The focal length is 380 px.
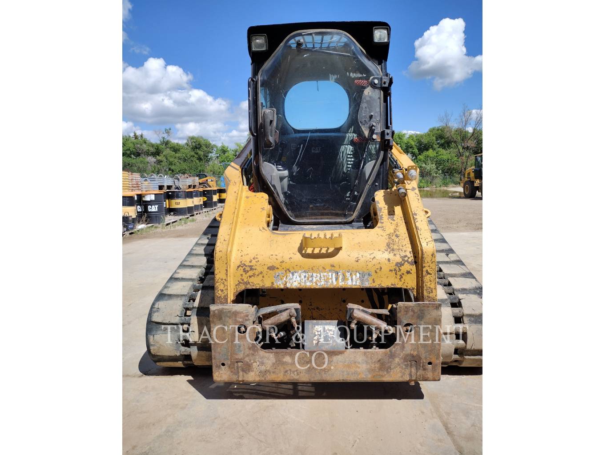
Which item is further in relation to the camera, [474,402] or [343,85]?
[343,85]

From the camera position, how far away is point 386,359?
2584 mm

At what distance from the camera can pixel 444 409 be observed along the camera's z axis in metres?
2.70

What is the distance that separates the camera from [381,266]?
278cm

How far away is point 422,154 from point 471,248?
34547 mm

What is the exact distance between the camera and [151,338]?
10.0 ft

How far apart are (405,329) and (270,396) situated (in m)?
1.15

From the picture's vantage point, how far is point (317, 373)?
257cm

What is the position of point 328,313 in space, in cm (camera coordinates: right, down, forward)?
(22, 75, 332)

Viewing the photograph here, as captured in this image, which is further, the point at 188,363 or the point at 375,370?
the point at 188,363

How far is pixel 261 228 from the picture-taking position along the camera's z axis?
3056 millimetres

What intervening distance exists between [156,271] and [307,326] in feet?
15.7

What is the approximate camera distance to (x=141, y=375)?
3274 mm

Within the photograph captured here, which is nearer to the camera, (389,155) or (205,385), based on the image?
(205,385)

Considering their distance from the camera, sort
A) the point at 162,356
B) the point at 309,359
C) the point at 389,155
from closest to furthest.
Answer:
the point at 309,359, the point at 162,356, the point at 389,155

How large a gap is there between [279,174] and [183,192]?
1251 cm

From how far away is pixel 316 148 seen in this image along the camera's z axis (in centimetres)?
361

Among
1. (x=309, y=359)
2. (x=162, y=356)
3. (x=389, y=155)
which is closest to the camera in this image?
(x=309, y=359)

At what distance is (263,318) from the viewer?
3.13m

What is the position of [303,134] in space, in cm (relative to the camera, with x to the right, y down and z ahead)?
(0, -90, 363)

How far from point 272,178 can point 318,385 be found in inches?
73.8

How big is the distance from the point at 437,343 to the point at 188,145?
45301 mm

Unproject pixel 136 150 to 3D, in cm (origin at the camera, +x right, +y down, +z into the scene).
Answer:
(-1783, -826, 4005)
